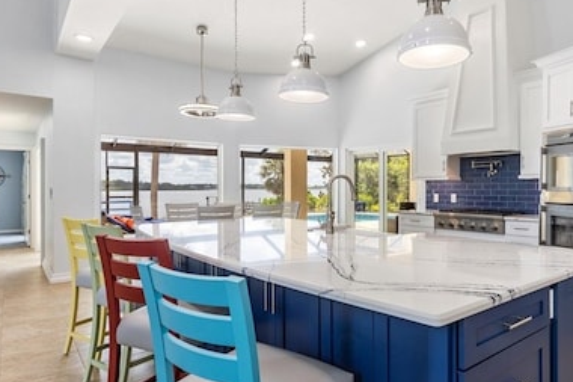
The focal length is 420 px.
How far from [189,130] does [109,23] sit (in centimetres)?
245

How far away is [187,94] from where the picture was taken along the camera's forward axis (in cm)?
647

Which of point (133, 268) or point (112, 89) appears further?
point (112, 89)

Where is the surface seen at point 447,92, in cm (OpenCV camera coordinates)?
(198, -121, 501)

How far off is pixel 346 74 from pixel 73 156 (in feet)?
14.7

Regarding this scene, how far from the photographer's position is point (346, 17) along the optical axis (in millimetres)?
5446

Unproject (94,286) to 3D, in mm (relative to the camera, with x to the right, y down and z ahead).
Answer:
(-1021, 505, 2380)

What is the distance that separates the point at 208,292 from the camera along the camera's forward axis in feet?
3.55

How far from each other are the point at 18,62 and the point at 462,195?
5.33 meters

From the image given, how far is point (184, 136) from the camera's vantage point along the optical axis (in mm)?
6441

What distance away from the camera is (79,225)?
9.27 feet

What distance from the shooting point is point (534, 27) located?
4.36 meters

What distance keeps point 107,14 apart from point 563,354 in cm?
417

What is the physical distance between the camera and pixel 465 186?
5.19m

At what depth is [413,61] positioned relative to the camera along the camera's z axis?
6.90ft

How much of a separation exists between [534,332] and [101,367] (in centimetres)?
207

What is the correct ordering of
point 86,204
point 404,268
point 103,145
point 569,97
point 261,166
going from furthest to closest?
point 261,166
point 103,145
point 86,204
point 569,97
point 404,268

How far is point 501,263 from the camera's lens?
5.20 feet

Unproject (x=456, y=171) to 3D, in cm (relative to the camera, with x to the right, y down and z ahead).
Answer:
(214, -25, 515)

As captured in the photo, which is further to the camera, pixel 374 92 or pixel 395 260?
pixel 374 92

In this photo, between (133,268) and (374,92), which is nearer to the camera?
(133,268)

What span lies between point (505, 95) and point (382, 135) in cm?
250

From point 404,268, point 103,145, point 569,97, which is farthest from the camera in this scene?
point 103,145
